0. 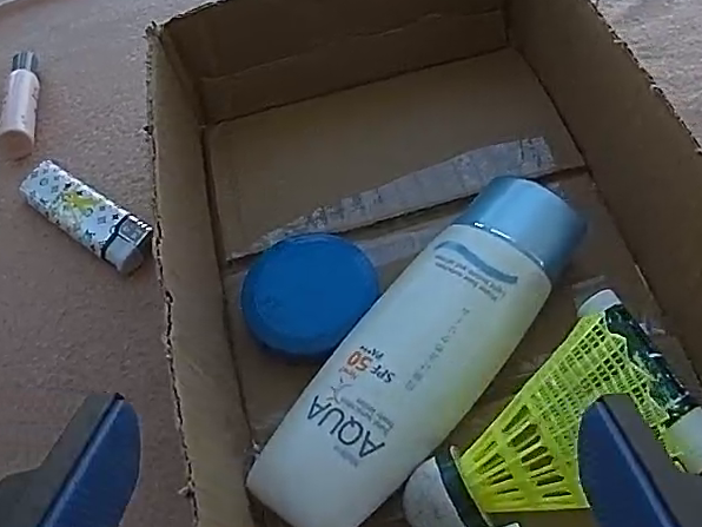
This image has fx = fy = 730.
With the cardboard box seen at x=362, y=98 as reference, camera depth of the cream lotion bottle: closer.
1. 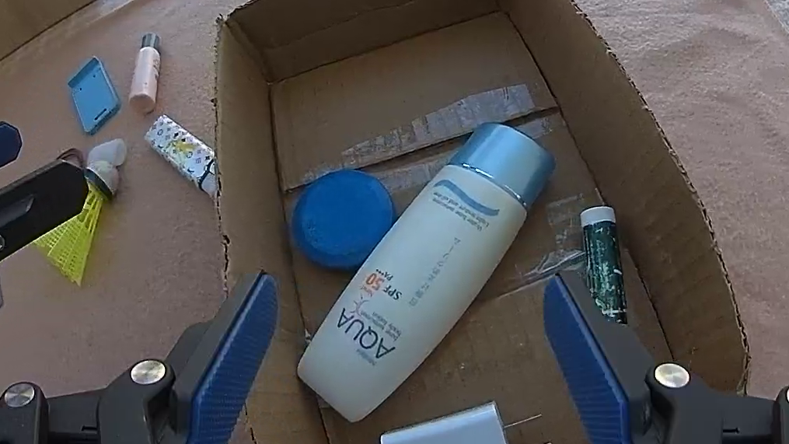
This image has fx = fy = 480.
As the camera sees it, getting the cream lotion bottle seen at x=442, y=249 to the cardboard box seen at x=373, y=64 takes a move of 34 millimeters to the left, 89 millimeters up and 90 millimeters forward.
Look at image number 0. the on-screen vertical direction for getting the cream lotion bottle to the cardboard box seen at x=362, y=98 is up
